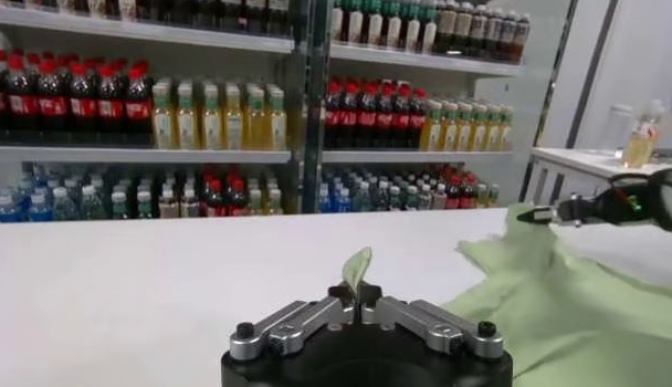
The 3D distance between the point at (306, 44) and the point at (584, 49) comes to 6.7 feet.
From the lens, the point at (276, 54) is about 4.6 feet away.
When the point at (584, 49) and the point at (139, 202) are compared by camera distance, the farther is the point at (584, 49).
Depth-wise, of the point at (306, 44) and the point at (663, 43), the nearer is the point at (306, 44).
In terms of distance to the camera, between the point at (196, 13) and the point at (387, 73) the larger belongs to the point at (387, 73).
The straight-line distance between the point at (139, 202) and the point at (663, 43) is 10.7 feet.
